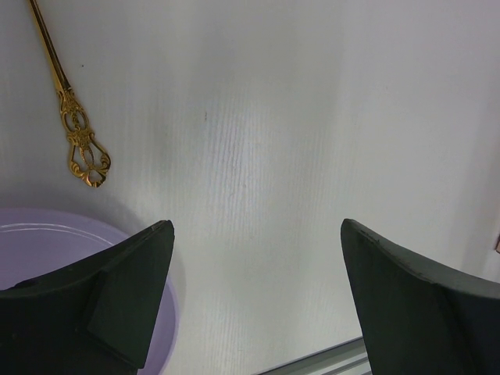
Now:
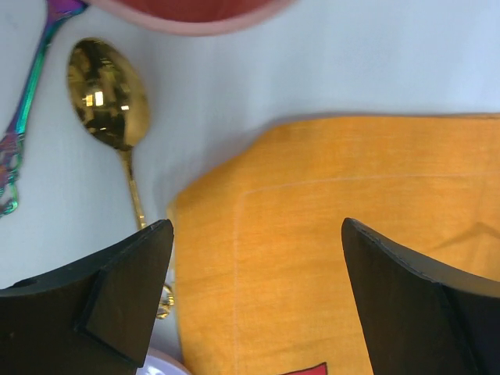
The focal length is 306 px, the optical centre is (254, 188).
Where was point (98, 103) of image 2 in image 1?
out of view
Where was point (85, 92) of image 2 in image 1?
out of view
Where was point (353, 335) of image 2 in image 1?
[311, 200]
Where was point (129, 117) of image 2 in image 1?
out of view
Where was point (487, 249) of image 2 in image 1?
[415, 97]
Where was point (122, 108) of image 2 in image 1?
out of view
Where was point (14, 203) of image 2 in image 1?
out of view
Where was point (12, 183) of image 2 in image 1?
out of view
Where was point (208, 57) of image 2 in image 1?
out of view
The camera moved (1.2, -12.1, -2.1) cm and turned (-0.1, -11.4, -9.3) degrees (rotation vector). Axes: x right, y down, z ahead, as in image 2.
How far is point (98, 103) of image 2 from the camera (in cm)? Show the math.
Same point in image 1: out of view, so can't triangulate
Depth by eye ~ 16.4 cm
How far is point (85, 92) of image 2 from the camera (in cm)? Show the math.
Same point in image 1: out of view, so can't triangulate
Depth by eye ~ 16.2 cm
